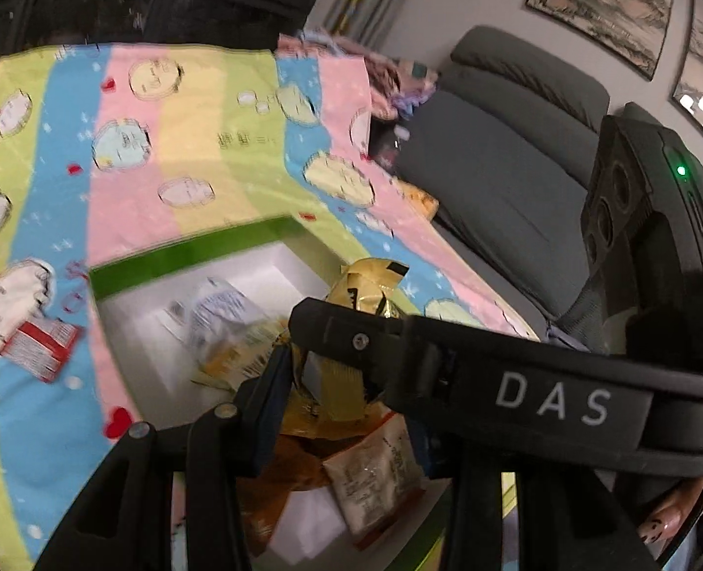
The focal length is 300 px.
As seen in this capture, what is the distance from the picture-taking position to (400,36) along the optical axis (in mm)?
989

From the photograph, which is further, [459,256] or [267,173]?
[459,256]

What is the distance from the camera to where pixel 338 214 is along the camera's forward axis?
18.60 inches

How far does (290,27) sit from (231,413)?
1539mm

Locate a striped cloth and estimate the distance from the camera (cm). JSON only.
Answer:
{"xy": [190, 155], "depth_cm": 42.4}

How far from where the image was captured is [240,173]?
45.1cm

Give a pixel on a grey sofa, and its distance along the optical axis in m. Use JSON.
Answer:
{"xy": [509, 175], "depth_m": 0.630}

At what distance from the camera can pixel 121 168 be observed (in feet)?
1.119

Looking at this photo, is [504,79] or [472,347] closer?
[472,347]

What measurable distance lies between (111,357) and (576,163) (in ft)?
3.215

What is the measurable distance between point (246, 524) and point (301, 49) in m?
0.840

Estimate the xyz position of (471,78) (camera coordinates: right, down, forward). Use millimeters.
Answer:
(383, -653, 732)

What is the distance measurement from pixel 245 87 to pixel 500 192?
594 mm

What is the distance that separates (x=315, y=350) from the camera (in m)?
0.097

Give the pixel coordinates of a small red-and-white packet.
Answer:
[43,346]

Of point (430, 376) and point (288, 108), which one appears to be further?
point (288, 108)

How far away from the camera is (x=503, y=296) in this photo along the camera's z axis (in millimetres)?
573

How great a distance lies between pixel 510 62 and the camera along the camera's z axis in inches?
25.49

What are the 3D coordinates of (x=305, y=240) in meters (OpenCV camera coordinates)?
(-0.044, -0.043, 0.284)

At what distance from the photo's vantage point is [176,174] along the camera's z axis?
0.382m
